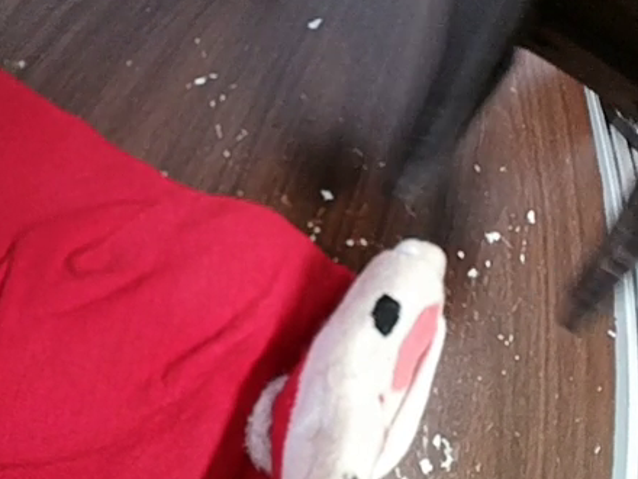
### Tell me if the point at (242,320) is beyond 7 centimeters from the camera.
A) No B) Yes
B

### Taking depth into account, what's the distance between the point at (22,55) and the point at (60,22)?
1.7 centimeters

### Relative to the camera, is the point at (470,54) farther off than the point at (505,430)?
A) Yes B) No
B

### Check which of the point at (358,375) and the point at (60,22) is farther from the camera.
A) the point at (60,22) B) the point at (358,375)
A

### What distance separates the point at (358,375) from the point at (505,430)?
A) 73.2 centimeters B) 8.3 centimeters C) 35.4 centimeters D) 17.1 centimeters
B

